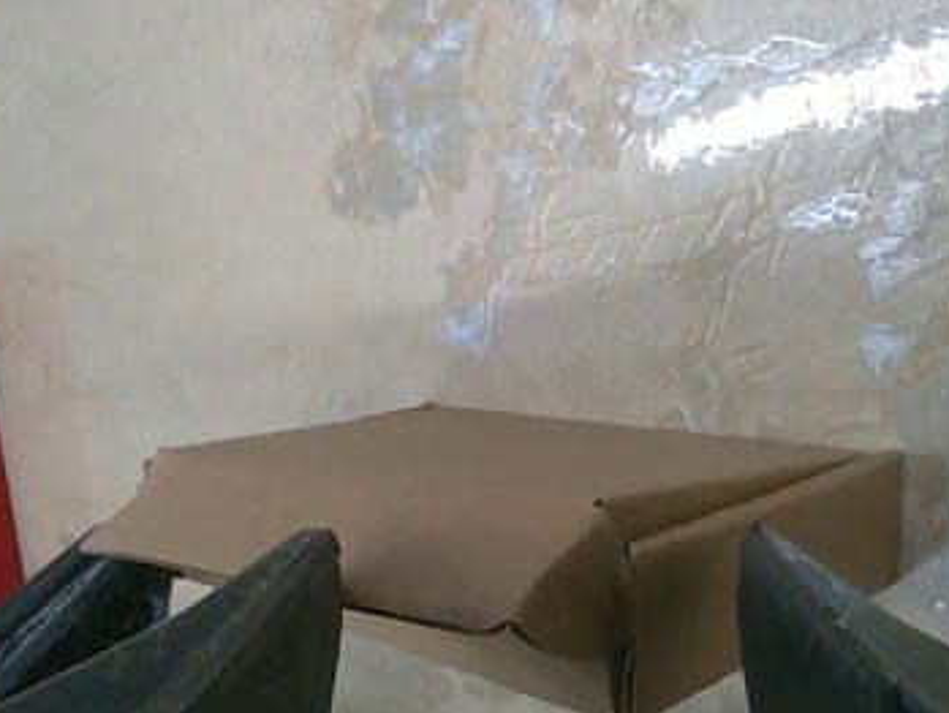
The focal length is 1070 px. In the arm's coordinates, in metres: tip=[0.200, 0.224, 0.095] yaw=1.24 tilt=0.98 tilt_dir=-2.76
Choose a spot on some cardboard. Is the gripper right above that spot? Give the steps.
Cardboard: at (556, 559)
Going straight down, the gripper lands at: (538, 556)
Gap right in the picture: about 0.005 m
Gap up in the picture: about 0.001 m
Picture right, in the arm's axes = (cos(yaw), sin(yaw)) = (cos(1.24), sin(1.24)) = (0.325, 0.946)
Picture up, in the arm's axes = (-sin(yaw), cos(yaw)) = (-0.946, 0.325)
Move = gap right * picture right + gap up * picture up = 0.005 * (0.325, 0.946) + 0.001 * (-0.946, 0.325) = (0.001, 0.005) m
Target = tip + move = (0.200, 0.224) + (0.001, 0.005) = (0.201, 0.229) m
Distance to move = sqrt(0.001^2 + 0.005^2) = 0.005 m
Lined up (within 0.02 m)? 0.005 < 0.02, so yes
